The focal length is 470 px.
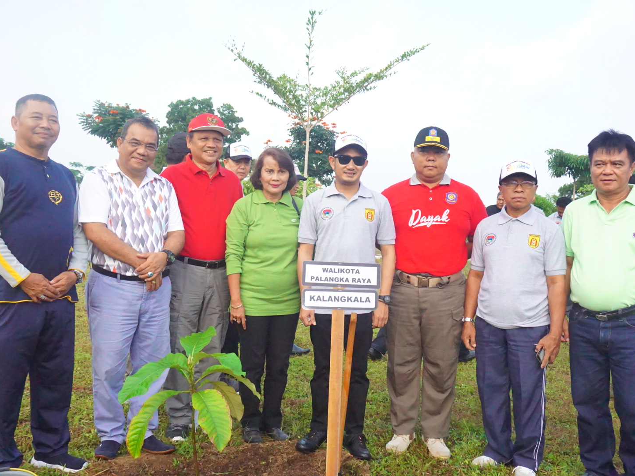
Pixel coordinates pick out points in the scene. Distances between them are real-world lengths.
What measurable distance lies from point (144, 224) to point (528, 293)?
2.79 metres

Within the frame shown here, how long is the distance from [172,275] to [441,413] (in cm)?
240

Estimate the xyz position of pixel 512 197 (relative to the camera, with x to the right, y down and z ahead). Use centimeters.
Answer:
(140, -29, 335)

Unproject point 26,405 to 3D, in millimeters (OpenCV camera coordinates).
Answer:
(-2681, 1540, 4315)

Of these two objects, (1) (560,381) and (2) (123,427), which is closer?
(2) (123,427)

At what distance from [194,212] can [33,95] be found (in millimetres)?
1342

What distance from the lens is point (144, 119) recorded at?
3.48m

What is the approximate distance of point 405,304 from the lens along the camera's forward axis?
3.62m

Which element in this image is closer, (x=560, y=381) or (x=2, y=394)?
(x=2, y=394)

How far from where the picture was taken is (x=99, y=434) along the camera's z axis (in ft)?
11.1

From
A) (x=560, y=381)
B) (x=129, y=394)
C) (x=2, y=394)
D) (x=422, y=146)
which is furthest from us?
(x=560, y=381)

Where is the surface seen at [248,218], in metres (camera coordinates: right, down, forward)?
(-0.53, -0.15, 3.61)

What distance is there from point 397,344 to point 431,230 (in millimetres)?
933

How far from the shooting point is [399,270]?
3.69 m

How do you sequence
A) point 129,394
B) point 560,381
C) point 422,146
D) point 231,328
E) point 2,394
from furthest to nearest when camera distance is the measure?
1. point 560,381
2. point 231,328
3. point 422,146
4. point 2,394
5. point 129,394

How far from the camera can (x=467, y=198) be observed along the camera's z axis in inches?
146

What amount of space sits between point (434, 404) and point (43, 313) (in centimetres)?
288

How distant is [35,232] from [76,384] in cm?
256

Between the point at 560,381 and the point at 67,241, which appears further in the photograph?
the point at 560,381

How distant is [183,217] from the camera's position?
3.79 metres

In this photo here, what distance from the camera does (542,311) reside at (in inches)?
129

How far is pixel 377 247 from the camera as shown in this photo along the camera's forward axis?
12.1ft

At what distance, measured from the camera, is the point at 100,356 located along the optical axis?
3.30 meters
